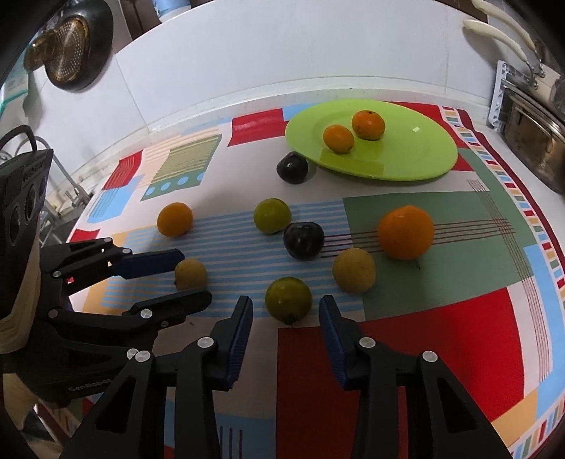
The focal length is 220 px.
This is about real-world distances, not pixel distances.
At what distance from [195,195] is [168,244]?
69mm

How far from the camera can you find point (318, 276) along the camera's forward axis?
14.6 centimetres

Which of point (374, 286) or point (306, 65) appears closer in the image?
point (374, 286)

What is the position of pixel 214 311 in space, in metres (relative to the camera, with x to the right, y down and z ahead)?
(-0.050, 0.048, 0.143)

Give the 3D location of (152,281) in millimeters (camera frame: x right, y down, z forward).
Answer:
(-120, 35, 168)

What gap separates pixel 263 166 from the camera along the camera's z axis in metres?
0.24

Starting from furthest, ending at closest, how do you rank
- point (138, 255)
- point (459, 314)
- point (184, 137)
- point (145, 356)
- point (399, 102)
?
point (184, 137), point (399, 102), point (138, 255), point (459, 314), point (145, 356)

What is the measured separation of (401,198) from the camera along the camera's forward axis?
17.4cm

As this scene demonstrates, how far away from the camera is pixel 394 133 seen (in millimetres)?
231

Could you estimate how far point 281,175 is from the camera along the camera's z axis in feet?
0.66

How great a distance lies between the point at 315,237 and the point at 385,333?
3.03 inches

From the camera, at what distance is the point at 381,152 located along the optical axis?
0.693 feet

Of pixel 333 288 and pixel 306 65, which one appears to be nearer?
pixel 333 288

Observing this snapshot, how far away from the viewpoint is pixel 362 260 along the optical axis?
12.3 centimetres

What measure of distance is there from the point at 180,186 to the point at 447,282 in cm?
29.6

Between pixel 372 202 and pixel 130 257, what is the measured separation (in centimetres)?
19.8

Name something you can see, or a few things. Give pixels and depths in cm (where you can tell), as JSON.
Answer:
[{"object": "green round fruit", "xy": [288, 300], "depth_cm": 11.6}, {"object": "brass strainer", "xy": [66, 53]}]

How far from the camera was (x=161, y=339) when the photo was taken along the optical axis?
13.4 cm
